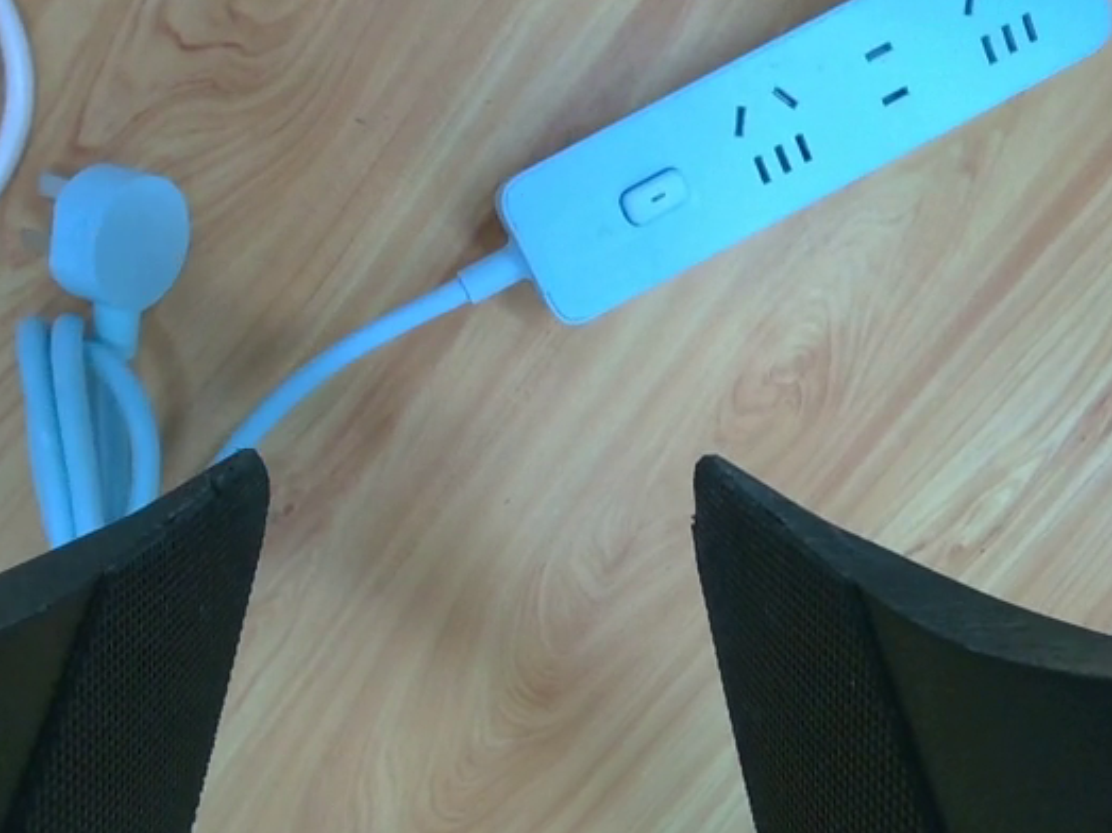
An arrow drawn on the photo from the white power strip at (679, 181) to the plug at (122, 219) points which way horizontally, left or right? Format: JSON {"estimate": "left"}
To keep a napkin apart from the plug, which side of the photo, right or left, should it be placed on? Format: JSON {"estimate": "right"}
